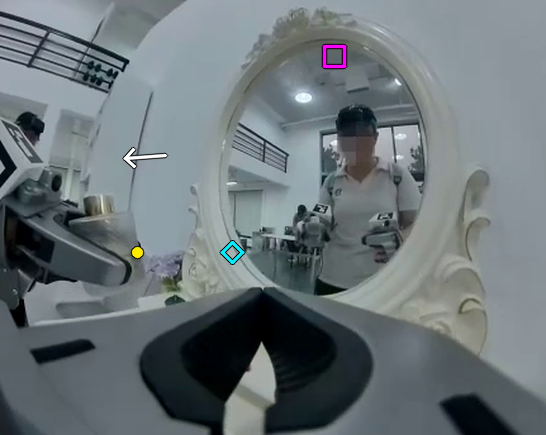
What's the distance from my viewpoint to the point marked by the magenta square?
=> around 332 millimeters
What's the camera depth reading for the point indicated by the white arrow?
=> around 916 millimeters
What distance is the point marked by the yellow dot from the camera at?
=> around 156 millimeters
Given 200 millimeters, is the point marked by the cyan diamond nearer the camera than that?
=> no
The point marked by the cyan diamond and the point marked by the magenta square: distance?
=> around 507 millimeters
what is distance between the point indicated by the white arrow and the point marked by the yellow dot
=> around 1124 millimeters
